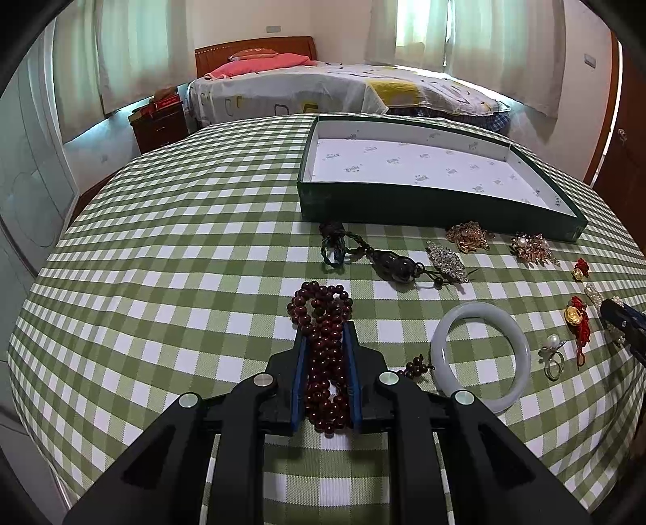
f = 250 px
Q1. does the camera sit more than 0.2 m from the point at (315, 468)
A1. no

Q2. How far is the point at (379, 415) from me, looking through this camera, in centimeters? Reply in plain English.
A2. The depth of the point at (379, 415) is 6.3 cm.

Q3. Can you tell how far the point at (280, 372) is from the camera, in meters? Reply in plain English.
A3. The point at (280, 372) appears at a camera distance of 0.083 m.

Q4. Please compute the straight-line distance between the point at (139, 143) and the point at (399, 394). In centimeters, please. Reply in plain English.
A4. The Euclidean distance from the point at (139, 143) to the point at (399, 394) measures 224.6 cm.

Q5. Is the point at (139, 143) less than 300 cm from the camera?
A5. yes

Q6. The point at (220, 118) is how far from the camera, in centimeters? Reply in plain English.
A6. The point at (220, 118) is at a depth of 122.5 cm.

